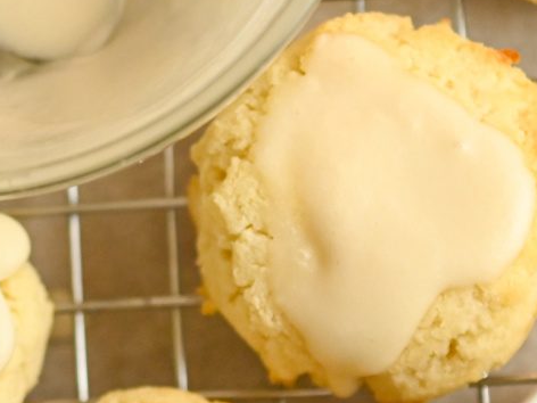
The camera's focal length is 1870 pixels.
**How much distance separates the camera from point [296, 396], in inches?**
12.7

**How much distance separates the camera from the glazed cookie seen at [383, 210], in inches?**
11.5

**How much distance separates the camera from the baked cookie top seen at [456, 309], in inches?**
11.6

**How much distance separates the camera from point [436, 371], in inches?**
11.8

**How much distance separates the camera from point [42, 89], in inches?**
11.0

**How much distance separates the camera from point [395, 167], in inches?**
11.5

